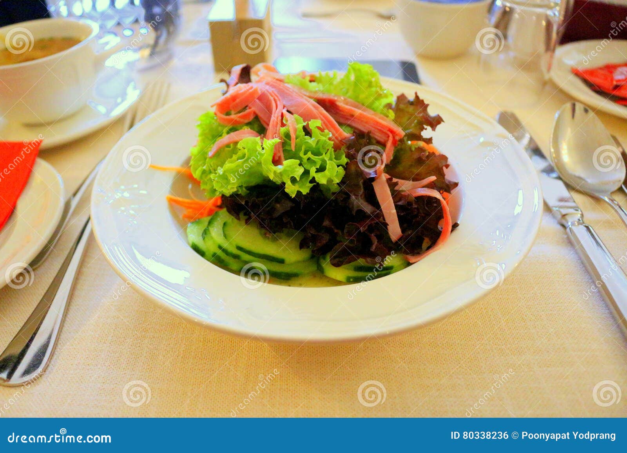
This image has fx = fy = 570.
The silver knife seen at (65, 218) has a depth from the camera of 381mm.
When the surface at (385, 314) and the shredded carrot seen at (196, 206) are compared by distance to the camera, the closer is the surface at (385, 314).
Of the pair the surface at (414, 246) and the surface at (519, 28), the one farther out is the surface at (519, 28).
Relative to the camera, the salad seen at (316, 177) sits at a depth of 326mm.
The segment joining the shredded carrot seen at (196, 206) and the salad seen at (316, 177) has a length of 93mm.
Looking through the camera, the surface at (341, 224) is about 337mm away.
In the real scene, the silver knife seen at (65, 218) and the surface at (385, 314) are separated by 230mm, point to point.
